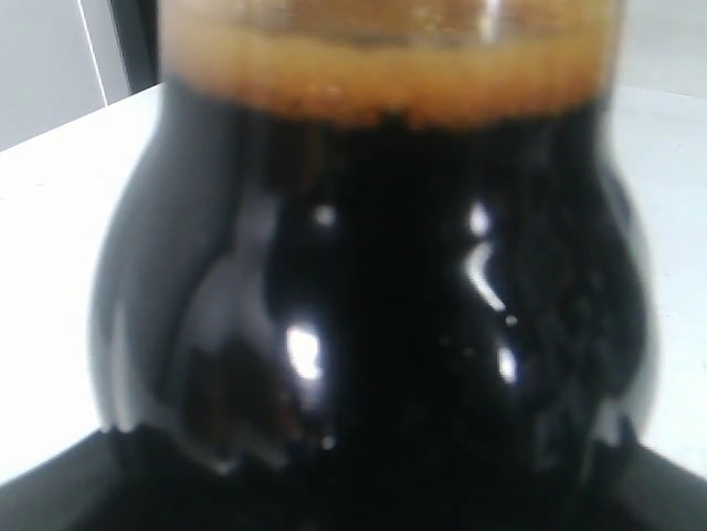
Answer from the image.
Operator: Does the spot at pixel (x=694, y=295) or the spot at pixel (x=664, y=89) sit farther from the camera? Return JSON.
Robot: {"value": "spot at pixel (x=664, y=89)"}
Operator: what depth is the spot at pixel (x=91, y=42) at
Give it in millimeters. Return JSON.
Robot: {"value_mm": 467}
Operator: Between the spot at pixel (x=88, y=152) and the spot at pixel (x=112, y=75), which is further from where the shot was taken? Return JSON.
Robot: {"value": "spot at pixel (x=112, y=75)"}
Operator: What's the length of the vector from the spot at pixel (x=112, y=75) to the spot at pixel (x=88, y=152)? Give it in millimeters. Return JSON.
Robot: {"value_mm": 110}
Operator: The spot at pixel (x=83, y=156) is it farther from camera than the spot at pixel (x=618, y=102)? Return JSON.
Robot: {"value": false}
Operator: Any idea how far the spot at pixel (x=664, y=89) is from the spot at pixel (x=618, y=102)? Give it in millimeters. Return JSON.
Robot: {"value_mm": 69}
